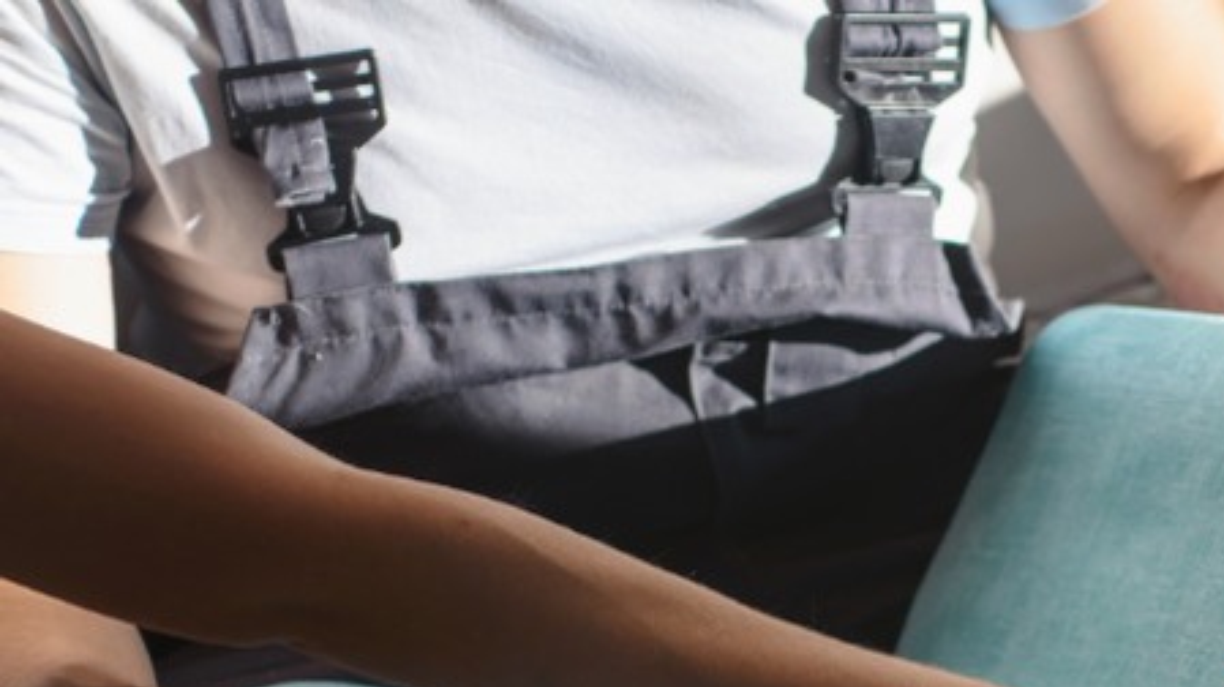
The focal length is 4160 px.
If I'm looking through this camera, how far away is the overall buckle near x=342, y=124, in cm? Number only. 147.0
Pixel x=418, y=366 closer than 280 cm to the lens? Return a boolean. True
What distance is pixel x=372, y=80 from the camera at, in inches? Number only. 58.1
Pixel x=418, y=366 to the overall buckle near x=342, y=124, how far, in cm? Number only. 9.2
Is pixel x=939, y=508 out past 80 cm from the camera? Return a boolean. True
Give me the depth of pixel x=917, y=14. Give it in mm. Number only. 1581
